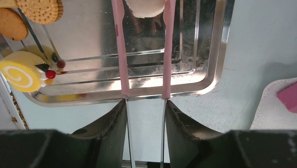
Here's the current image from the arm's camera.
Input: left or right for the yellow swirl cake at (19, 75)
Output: left
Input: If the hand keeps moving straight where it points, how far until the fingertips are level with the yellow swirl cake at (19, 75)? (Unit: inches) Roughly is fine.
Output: 3 in
